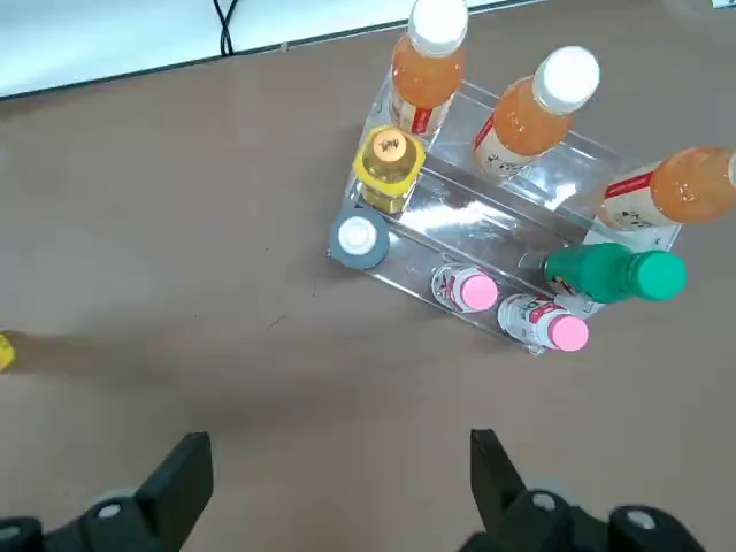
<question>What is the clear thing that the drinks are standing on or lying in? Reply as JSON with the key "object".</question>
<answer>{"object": "clear plastic rack"}</answer>
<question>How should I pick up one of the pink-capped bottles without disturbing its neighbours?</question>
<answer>Grip it gently around its body and draw it straight out of the rack, keeping the fingers clear of the bottles beside it.</answer>
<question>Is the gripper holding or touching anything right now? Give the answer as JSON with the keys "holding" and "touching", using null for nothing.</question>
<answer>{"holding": null, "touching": null}</answer>
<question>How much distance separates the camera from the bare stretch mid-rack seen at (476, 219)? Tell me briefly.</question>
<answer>Estimated at 633 mm.</answer>
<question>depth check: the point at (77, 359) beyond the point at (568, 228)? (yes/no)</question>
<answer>yes</answer>
